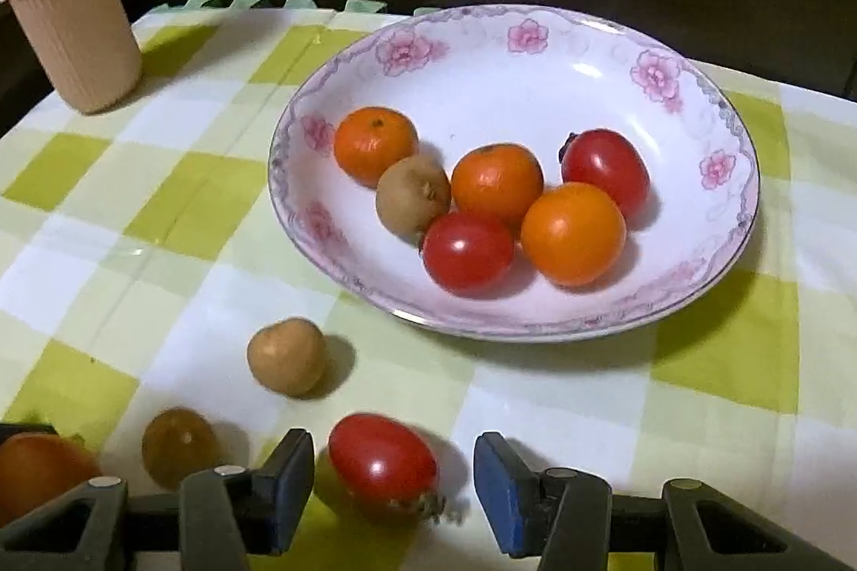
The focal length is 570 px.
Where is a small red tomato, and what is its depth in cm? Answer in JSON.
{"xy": [382, 463], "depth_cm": 14.9}
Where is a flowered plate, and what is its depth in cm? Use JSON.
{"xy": [540, 84], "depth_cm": 24.3}
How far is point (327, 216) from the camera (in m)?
0.200
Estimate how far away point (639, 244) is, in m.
0.190
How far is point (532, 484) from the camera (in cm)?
10.4
